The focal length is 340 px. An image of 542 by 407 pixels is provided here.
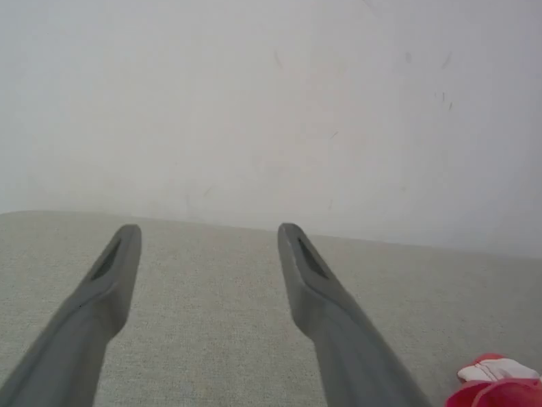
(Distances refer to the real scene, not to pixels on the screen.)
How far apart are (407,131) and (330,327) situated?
0.594m

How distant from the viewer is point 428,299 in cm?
38.9

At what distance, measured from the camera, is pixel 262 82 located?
0.530 m

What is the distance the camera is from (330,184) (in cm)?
63.3

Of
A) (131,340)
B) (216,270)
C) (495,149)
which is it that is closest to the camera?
(131,340)

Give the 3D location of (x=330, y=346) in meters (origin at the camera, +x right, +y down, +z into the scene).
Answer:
(0.012, 0.029, 0.072)

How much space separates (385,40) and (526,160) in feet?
1.192

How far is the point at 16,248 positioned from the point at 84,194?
23.9 cm

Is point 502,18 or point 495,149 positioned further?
point 495,149

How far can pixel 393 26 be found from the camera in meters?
0.522

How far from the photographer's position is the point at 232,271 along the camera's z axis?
36.8cm

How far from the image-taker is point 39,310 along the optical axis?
0.269 meters

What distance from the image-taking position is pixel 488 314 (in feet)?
1.264

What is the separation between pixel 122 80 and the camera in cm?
49.5

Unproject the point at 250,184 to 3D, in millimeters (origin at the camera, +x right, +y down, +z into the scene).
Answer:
(-38, -33, 610)

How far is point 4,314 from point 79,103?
0.363m

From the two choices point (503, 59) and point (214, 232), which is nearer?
point (214, 232)

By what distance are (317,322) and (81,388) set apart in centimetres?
5.0

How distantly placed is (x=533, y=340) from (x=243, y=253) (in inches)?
11.80

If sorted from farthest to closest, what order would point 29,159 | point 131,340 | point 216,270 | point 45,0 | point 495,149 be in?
point 495,149 → point 29,159 → point 45,0 → point 216,270 → point 131,340

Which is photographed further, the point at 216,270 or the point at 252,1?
the point at 252,1

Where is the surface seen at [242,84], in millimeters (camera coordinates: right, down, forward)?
(-45, -189, 527)

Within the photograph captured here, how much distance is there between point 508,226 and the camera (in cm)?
73.5
